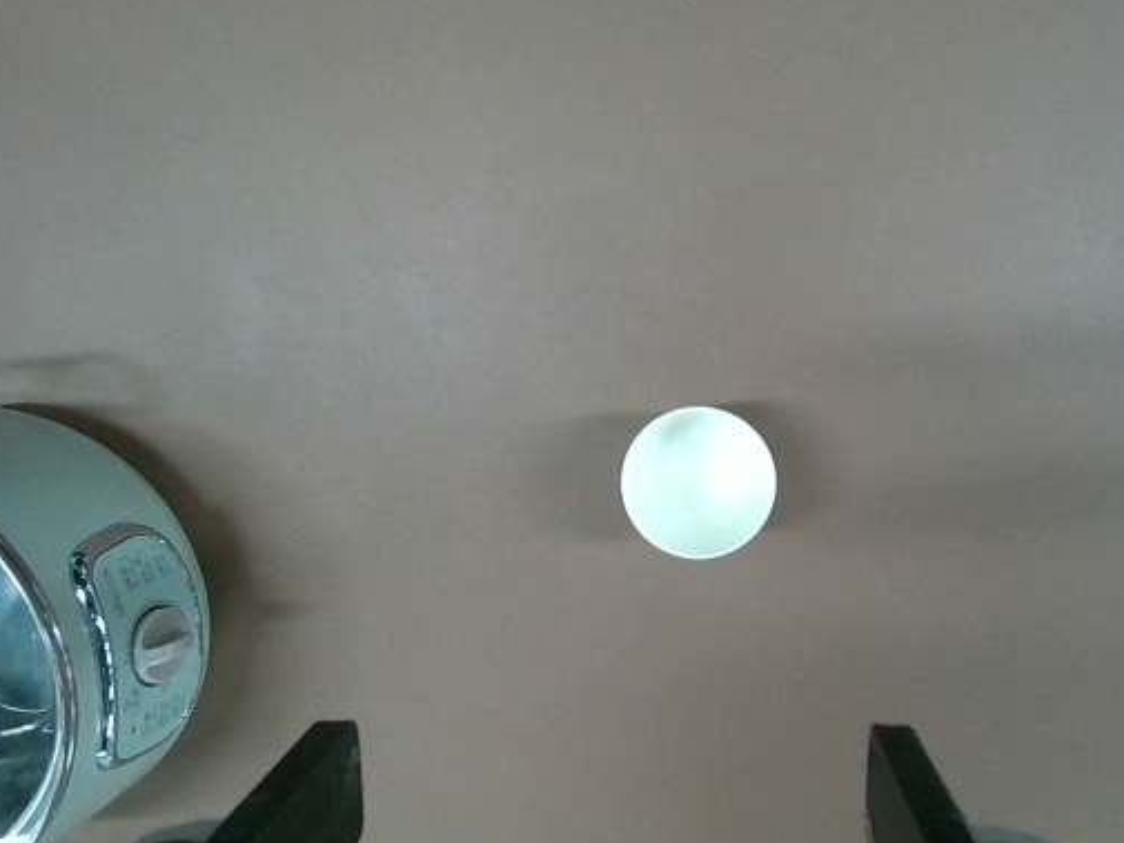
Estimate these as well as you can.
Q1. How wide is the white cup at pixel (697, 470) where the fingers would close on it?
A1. ~7.7 cm

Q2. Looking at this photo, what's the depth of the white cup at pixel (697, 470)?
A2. ~43.3 cm

